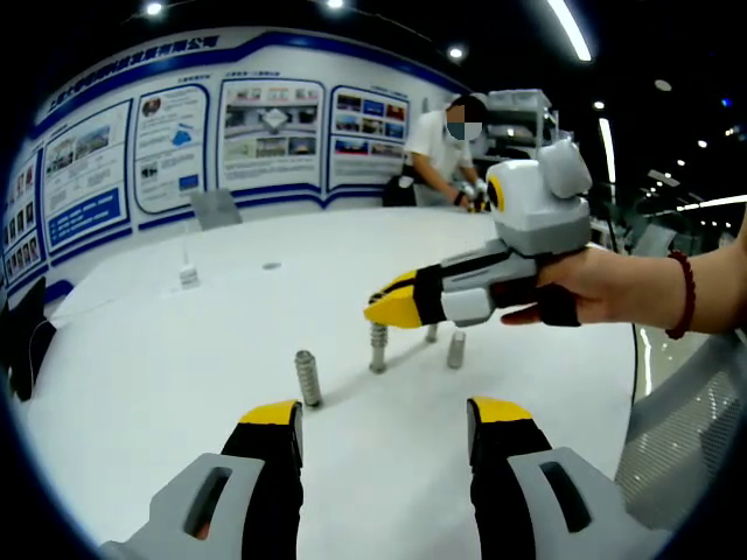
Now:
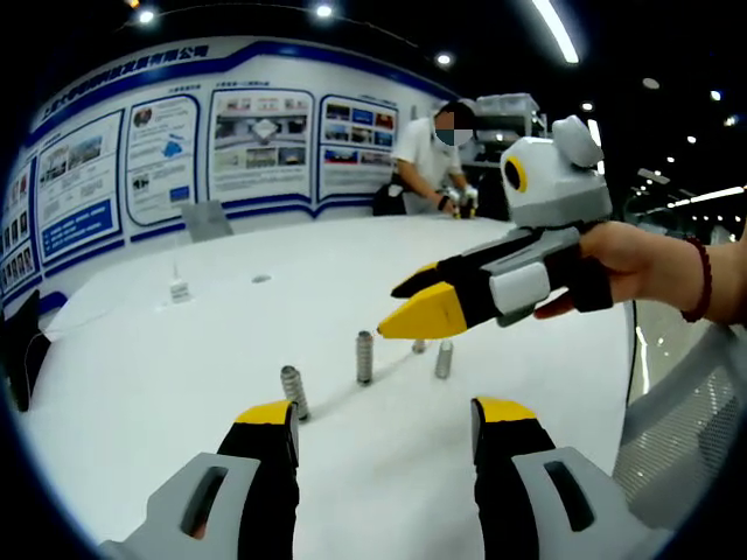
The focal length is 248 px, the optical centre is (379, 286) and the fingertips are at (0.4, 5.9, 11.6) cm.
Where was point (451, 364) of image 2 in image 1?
[463, 355]
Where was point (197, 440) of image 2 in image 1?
[204, 430]
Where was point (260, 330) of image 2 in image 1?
[271, 317]
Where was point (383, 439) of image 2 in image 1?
[394, 427]
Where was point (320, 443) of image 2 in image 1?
[330, 433]
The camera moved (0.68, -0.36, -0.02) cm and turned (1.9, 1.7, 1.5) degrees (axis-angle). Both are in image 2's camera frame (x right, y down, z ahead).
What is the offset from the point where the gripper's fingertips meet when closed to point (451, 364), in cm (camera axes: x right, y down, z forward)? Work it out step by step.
Same point in image 1: (463, 355)
Lens distortion: small
Corrected for the turn = (463, 355) rotated by (-1.9, -1.7, -1.5) degrees = (458, 361)
Disparity in x = 458 − 451 = 7 px, too small to triangulate
Depth ≈ 26.0 cm
Right of the camera ≈ 8.0 cm
Down from the camera ≈ 8.8 cm
From the fingertips = (right, down, depth) − fingertips = (8.0, 8.8, 26.0) − (0.4, 5.9, 11.6) = (7.6, 2.9, 14.4) cm
Is that point where the fingertips would close? no
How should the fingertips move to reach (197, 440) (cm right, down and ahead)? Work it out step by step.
Same point in image 1: (204, 430)
Lens distortion: too large to triangulate
Depth ≈ 13.7 cm
Right of the camera ≈ -15.6 cm
Down from the camera ≈ 13.2 cm
From the fingertips = (right, down, depth) − fingertips = (-15.6, 13.2, 13.7) − (0.4, 5.9, 11.6) = (-16.0, 7.3, 2.1) cm
Is that point where the fingertips would close? no
